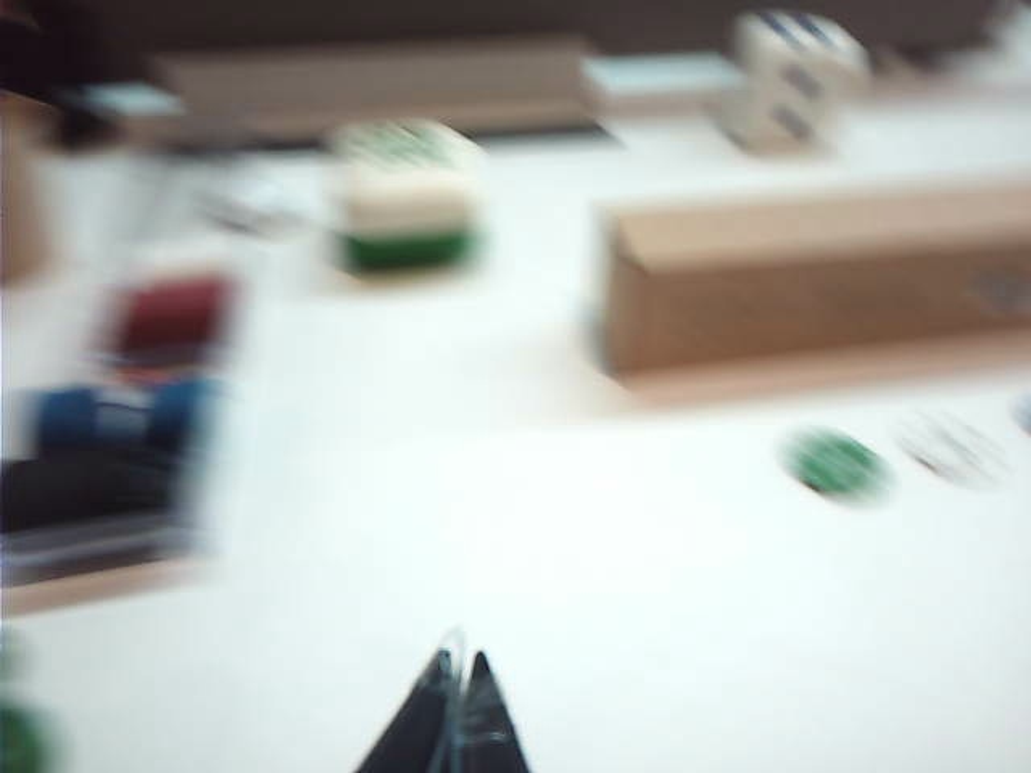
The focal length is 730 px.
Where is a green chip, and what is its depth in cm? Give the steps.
Pixel: (832, 462)
Endpoints: (790, 463), (883, 463)
Size in pixels = 883 - 790 = 93 px
Real size ≈ 4.0 cm
Distance = focal length · real size / size in pixels = 730 · 4.0 / 93 = 31.4 cm
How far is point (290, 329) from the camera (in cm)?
39.4
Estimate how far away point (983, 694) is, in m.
0.236
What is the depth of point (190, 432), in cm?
28.8
